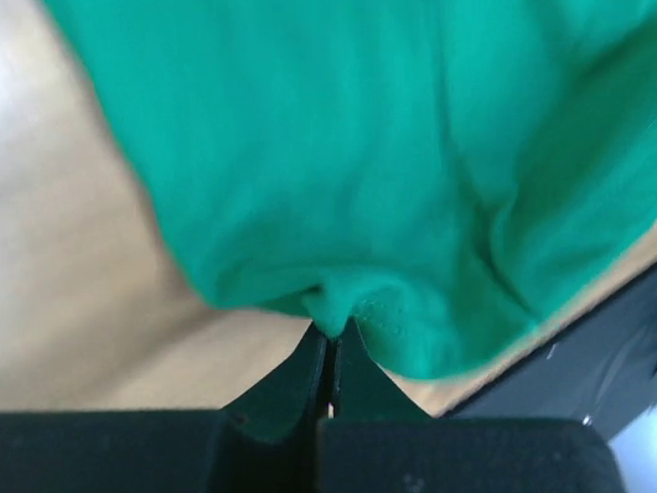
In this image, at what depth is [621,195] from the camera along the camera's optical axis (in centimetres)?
17.6

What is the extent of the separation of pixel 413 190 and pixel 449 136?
0.025 m

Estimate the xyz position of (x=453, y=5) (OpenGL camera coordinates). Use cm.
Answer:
(4.3, 8.3, -16.8)

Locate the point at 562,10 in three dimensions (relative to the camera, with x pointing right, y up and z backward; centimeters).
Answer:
(9.2, 9.3, -18.8)

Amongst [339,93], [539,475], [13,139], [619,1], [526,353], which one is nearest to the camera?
[539,475]

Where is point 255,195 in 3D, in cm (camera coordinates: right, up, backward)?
(-2.4, 1.7, -16.3)

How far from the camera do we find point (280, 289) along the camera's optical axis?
160 millimetres

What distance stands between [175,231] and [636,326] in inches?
11.53

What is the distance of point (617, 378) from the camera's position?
31.2 cm

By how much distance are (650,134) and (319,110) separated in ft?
0.371

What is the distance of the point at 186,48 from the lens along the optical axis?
14.1 cm

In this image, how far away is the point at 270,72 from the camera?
0.502 ft

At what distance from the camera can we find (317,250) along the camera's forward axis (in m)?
0.176

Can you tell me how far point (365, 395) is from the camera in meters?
0.085

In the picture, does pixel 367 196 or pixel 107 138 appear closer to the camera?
pixel 107 138

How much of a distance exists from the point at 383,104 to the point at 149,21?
7.8 centimetres

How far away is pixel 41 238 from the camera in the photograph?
142 mm

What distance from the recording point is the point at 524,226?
189 millimetres

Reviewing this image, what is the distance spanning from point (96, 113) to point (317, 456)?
13.4cm

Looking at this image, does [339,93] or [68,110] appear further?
[339,93]

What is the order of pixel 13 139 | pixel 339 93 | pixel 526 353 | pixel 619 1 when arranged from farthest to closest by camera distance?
pixel 526 353
pixel 619 1
pixel 339 93
pixel 13 139

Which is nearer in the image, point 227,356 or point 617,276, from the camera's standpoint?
point 227,356
